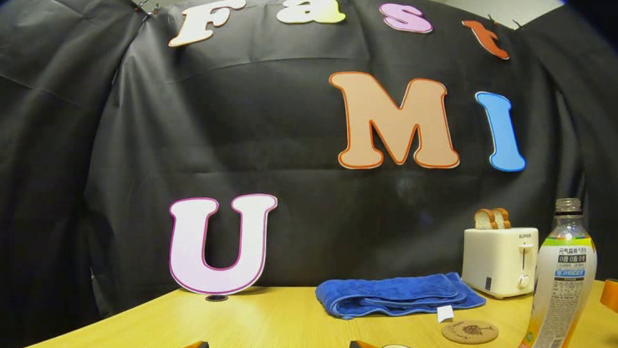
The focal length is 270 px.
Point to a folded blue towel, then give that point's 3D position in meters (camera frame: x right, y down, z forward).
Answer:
(395, 294), at (0.166, 0.238, 0.424)

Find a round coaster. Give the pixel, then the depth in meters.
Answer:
(470, 331), 0.254 meters

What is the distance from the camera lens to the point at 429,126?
0.655 m

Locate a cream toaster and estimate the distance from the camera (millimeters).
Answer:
(499, 259), 384 millimeters

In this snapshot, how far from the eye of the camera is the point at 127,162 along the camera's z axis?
603mm

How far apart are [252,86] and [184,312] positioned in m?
0.664

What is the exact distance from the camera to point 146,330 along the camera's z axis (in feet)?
0.873

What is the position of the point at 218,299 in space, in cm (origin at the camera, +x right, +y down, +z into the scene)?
(-18.7, 29.2, 47.3)

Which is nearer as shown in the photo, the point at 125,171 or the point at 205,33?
the point at 125,171

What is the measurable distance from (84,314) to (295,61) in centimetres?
99.0

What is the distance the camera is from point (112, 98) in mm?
629

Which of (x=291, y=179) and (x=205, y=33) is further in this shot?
(x=205, y=33)

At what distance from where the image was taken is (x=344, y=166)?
649 millimetres

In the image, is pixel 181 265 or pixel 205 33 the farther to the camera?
pixel 205 33

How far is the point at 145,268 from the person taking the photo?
54.2cm

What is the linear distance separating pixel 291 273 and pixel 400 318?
1.051 feet

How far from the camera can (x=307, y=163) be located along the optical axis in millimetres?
662

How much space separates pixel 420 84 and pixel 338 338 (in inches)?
28.69

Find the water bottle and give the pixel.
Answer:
(554,299)

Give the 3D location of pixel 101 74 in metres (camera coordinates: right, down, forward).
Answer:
(-0.616, -0.405, 0.603)

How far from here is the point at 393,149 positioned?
2.118 ft
